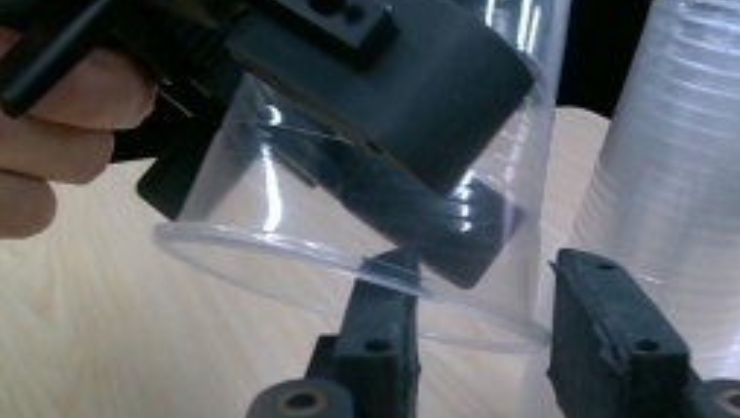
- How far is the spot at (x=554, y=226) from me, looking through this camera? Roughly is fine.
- 43 cm
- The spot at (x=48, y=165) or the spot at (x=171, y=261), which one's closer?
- The spot at (x=48, y=165)
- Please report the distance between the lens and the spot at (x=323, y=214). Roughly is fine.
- 10 cm
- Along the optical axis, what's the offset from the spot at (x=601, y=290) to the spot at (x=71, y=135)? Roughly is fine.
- 7 cm
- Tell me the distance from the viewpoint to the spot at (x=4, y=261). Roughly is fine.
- 37 cm
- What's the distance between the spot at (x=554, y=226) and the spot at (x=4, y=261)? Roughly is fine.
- 34 cm
